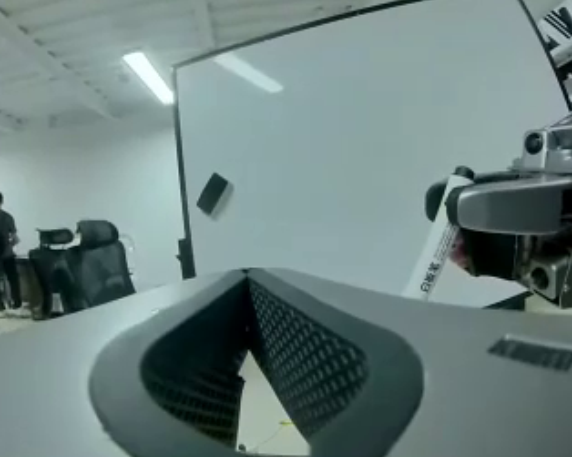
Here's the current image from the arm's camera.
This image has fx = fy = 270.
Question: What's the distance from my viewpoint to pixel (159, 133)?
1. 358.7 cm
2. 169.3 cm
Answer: 1

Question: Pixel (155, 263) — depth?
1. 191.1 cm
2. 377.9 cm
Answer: 2

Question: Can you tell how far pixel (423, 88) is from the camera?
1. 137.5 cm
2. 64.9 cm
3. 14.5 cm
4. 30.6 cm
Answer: 2

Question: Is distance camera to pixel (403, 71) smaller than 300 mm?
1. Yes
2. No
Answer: 2

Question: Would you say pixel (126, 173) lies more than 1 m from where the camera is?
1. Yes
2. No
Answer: 1

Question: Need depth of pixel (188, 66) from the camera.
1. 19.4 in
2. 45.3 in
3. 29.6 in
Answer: 3

